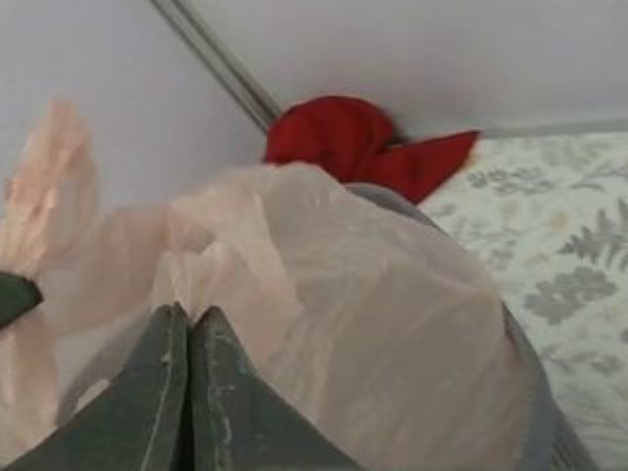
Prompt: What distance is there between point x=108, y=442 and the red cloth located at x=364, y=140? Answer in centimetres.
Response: Around 92 cm

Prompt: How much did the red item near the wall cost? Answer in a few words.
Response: Can't tell from the photo

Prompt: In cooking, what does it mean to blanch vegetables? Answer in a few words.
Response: Boil briefly, then cool in ice water

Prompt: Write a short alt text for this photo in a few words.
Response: Gripper at a bin lined with a thin plastic bag

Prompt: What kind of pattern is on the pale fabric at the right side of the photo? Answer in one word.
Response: Floral

